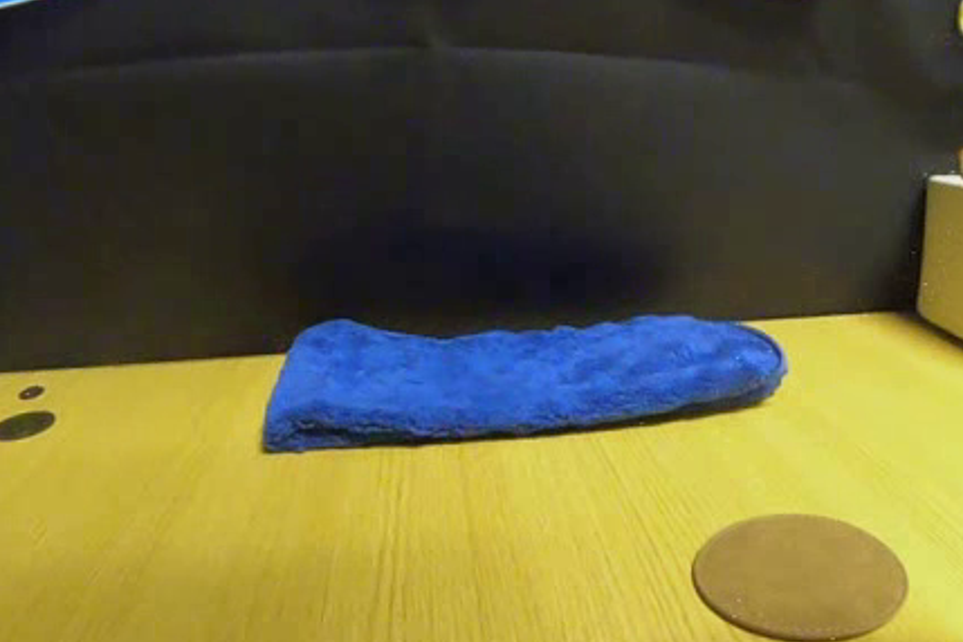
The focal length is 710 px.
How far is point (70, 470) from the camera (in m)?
0.406
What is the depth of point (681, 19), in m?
0.460
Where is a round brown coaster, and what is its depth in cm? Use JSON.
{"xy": [802, 580], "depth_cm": 26.2}
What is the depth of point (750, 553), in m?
0.287
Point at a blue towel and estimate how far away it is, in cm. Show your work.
Location: (373, 382)
Opposite edges: (276, 388), (779, 352)
Apparent size = sqrt((779 - 276)^2 + (388 - 352)^2) = 504 px
True size ≈ 34.5 cm
Distance from the camera = focal length * true size / apparent size = 710 * 34.5 / 504 = 48.6 cm
